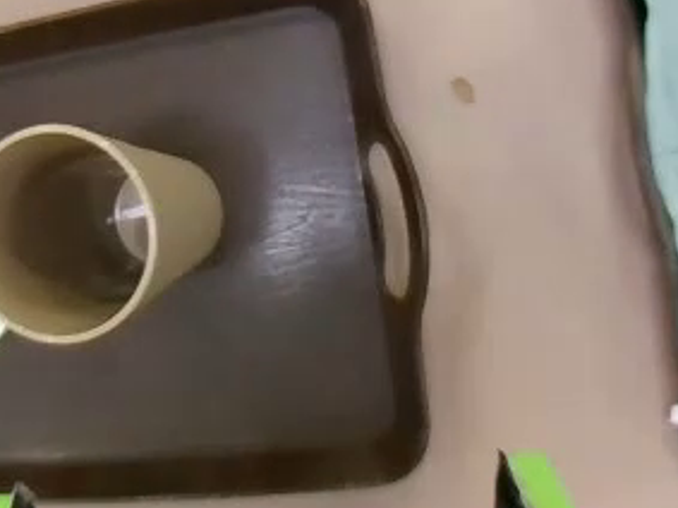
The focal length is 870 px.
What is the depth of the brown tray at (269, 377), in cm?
50.7
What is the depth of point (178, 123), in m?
0.494
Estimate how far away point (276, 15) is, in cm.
48.1
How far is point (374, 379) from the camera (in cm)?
47.4
